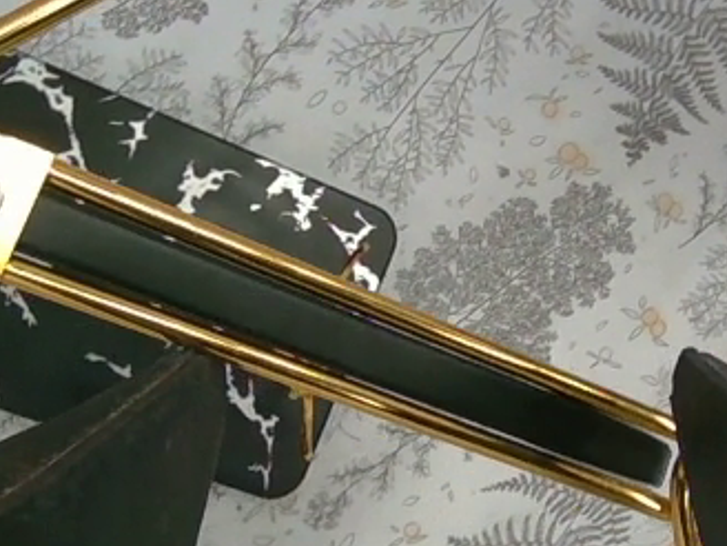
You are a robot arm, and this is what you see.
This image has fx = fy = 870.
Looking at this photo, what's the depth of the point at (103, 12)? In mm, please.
It's roughly 399 millimetres from the lens.

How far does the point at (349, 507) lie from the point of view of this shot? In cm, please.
41.6 centimetres from the camera.

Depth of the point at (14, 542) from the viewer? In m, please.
The camera is 0.083 metres from the point at (14, 542).

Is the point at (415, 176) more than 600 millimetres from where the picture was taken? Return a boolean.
False

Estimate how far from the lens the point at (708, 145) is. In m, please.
Maybe 0.451 metres.

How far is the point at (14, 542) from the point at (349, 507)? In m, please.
I'd say 0.344 metres.

